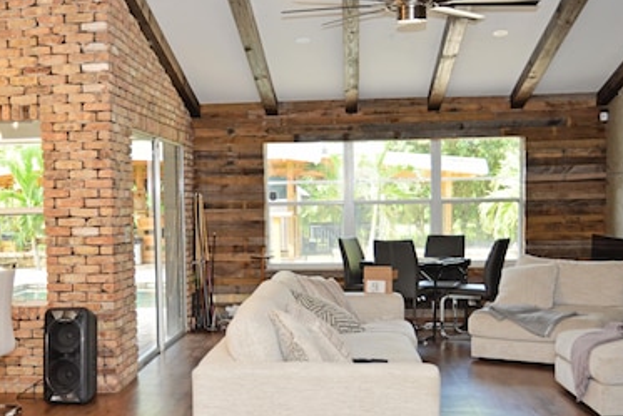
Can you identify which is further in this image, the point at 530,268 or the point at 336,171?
the point at 336,171

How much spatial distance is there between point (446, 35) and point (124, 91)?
122 inches

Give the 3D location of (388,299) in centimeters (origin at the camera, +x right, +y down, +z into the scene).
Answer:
(64, 77, 709)

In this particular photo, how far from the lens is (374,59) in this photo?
28.7 ft

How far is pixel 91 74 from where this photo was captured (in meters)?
6.25

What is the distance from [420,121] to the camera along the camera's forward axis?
9913 mm

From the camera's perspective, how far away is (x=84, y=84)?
6243 mm

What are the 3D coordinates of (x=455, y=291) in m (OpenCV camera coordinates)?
(1.45, 0.85, 8.62)

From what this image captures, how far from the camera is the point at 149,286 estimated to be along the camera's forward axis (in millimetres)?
7785

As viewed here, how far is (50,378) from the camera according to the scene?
591cm

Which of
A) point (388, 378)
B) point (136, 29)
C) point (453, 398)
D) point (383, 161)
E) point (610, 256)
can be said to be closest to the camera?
point (388, 378)

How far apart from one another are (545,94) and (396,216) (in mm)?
2167

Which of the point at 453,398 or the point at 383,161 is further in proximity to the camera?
the point at 383,161

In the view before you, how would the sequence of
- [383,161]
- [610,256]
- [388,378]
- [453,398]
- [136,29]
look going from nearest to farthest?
[388,378] < [453,398] < [136,29] < [610,256] < [383,161]

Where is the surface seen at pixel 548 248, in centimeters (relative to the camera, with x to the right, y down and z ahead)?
(271, 47, 987)

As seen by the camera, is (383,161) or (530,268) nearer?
(530,268)

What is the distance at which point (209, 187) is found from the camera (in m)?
10.0

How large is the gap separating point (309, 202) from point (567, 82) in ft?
10.5

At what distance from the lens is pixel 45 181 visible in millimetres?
6287

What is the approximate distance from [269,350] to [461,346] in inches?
173

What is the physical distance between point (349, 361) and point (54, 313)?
2.63 m

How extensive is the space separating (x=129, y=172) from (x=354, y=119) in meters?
3.80

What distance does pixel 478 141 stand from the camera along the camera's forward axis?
1019cm
